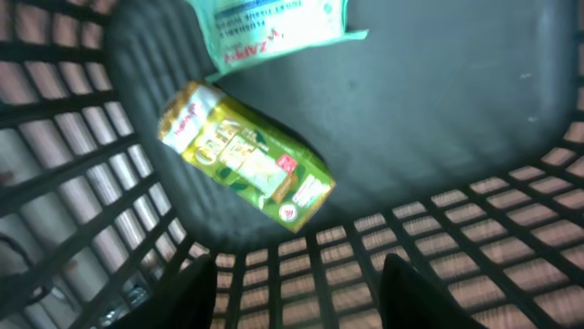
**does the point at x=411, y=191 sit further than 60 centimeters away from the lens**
no

